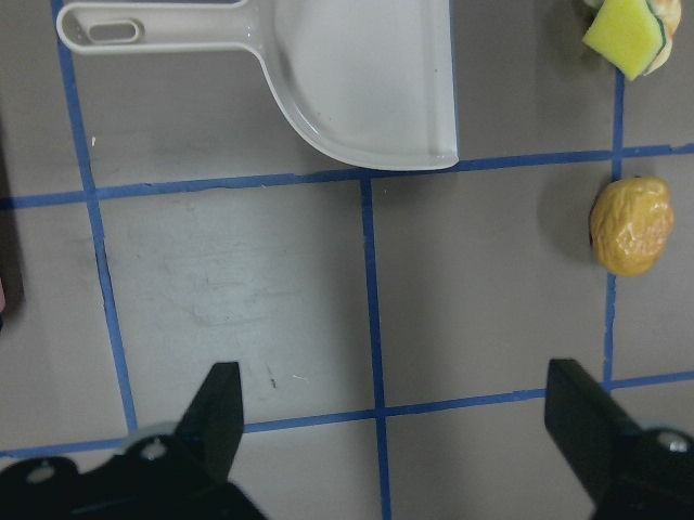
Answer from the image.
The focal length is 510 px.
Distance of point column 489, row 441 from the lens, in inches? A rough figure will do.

That's 21 in.

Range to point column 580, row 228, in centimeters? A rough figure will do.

It's roughly 49 cm from the lens.

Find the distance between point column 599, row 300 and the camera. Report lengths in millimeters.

I'd estimate 507 mm.

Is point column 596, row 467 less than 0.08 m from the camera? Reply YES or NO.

NO

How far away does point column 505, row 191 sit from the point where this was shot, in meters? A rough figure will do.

Close to 0.47 m.

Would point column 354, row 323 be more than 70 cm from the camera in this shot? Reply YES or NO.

NO

